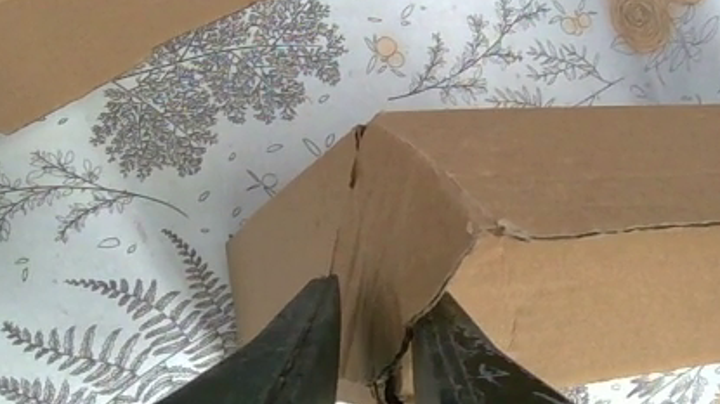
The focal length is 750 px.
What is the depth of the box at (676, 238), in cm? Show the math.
Actual span: about 6.8 cm
Edges: (665, 106), (688, 365)
Span in pixels = sqrt((688 - 665)^2 + (365 - 106)^2) = 260 px
Depth = focal length * actual span / span in pixels = 750 * 6.8 / 260 = 19.6 cm
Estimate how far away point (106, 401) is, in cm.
30.4
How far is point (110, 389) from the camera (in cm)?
30.5
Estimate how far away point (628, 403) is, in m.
0.391
